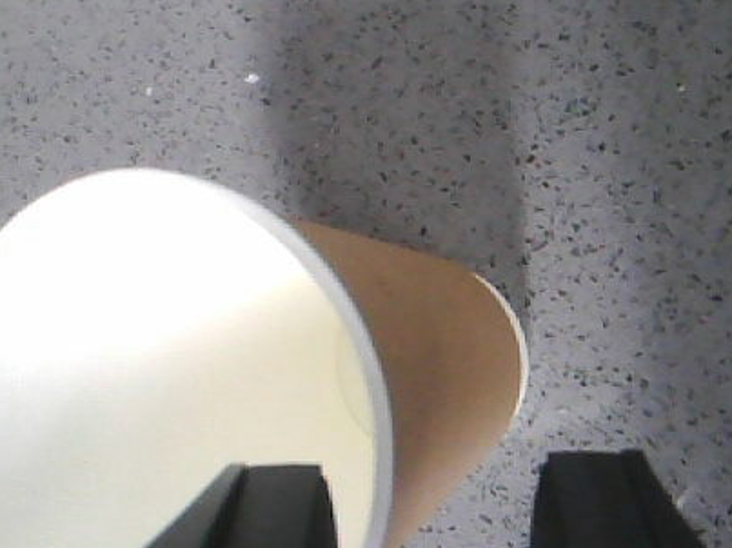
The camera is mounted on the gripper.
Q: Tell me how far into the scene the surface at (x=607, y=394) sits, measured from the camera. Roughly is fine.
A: Approx. 24 cm.
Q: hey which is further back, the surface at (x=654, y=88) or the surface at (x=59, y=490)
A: The surface at (x=654, y=88).
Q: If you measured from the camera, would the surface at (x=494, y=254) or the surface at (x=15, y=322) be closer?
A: The surface at (x=15, y=322).
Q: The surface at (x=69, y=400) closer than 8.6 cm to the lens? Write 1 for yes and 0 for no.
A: 0
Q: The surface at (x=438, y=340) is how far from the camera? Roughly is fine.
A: Approx. 18 cm.
